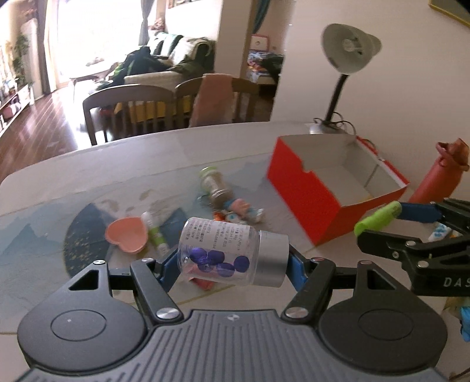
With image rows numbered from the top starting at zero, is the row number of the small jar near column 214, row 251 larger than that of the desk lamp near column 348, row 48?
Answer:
Yes.
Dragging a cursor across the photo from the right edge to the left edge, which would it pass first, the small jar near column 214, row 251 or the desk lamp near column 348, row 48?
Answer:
The desk lamp.
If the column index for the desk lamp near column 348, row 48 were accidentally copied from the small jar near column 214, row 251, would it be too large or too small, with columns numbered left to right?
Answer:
Too small.
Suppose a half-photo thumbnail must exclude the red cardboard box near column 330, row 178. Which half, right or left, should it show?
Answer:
Left.
